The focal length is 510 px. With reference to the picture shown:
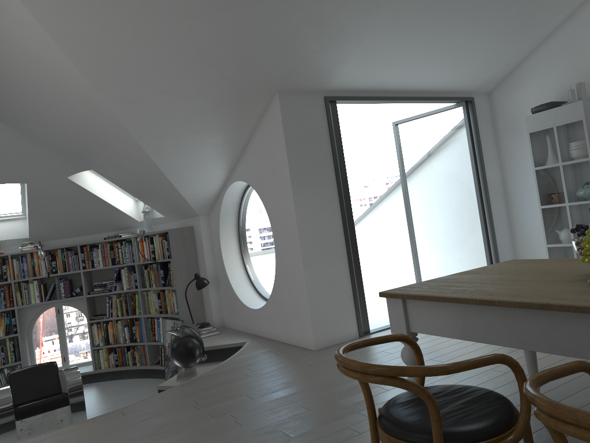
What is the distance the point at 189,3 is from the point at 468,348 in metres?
3.38

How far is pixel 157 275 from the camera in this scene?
23.7 ft

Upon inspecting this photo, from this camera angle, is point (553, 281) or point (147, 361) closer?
point (553, 281)

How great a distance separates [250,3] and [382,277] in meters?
5.96

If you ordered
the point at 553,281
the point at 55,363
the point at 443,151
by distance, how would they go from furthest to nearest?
the point at 443,151 > the point at 55,363 > the point at 553,281

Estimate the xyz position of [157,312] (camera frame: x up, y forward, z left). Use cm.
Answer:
(-151, 722, 194)

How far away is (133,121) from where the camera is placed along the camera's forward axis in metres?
4.52

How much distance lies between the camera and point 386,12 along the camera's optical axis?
14.3 feet

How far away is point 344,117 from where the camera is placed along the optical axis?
20901 millimetres

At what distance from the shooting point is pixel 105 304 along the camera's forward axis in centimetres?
784

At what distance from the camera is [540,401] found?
3.65 ft

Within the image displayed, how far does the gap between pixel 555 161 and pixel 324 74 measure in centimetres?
2276

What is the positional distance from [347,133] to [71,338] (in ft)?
66.5

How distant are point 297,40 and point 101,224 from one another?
480 cm

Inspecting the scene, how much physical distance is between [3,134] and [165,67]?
3107 millimetres

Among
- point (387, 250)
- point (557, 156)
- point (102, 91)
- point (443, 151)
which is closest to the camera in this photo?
point (102, 91)

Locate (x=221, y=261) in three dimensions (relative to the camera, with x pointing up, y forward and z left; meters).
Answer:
(-0.70, 6.51, 0.94)

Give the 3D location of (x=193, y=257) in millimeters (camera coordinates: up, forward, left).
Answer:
(-689, 6860, 1358)

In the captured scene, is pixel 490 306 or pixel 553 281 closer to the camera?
pixel 490 306

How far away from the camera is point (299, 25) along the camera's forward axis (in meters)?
4.14

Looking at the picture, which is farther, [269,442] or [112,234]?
[112,234]

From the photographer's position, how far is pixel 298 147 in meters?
4.89

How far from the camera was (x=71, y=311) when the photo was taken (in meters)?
29.6
